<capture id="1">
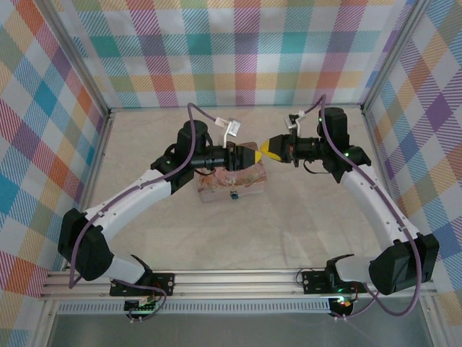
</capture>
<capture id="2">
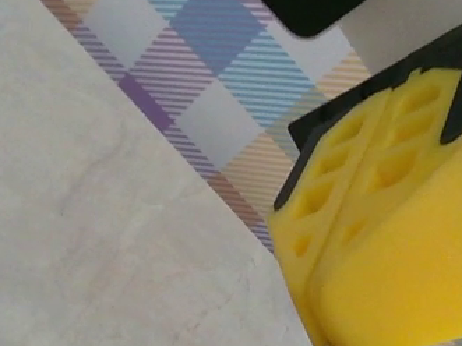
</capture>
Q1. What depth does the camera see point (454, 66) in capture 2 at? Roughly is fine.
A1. 11 centimetres

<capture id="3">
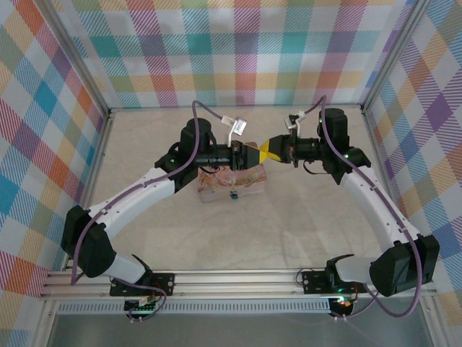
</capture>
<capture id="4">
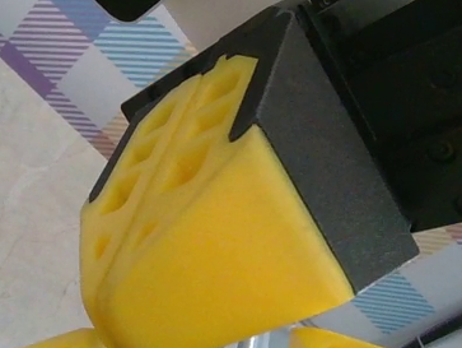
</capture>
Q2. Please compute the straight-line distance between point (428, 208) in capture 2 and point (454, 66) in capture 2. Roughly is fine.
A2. 4 centimetres

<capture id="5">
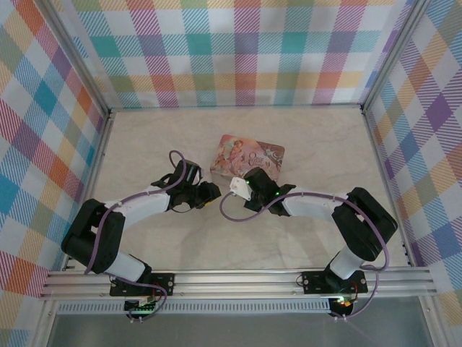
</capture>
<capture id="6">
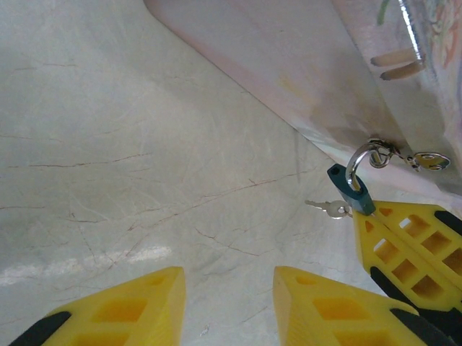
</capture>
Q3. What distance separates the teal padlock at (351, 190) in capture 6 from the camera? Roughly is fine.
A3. 14 centimetres

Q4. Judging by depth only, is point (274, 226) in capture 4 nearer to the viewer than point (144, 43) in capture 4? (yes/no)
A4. yes

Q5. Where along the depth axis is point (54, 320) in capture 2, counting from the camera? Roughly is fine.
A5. 42 centimetres

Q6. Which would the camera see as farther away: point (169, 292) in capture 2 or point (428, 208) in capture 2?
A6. point (169, 292) in capture 2

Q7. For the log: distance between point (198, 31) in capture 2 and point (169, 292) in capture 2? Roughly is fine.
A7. 33 centimetres

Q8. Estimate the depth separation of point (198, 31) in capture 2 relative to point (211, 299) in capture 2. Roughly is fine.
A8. 12 centimetres

